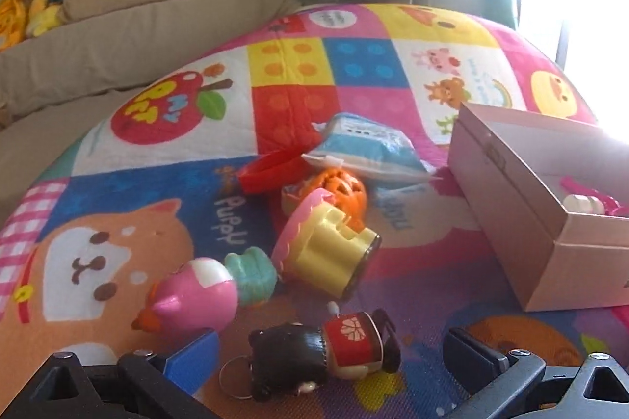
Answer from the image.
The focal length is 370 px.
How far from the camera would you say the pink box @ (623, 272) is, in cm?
It's about 17.3 cm away.

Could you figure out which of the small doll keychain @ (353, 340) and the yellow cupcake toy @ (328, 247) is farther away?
Farther: the yellow cupcake toy

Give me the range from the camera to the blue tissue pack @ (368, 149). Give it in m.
Its depth is about 0.256 m.

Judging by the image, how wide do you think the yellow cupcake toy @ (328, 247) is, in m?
0.044 m, roughly.

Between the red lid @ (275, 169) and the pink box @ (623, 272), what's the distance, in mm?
Roughly 255 mm.

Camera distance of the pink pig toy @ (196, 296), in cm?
The camera is 15.1 cm from the pink pig toy @ (196, 296).

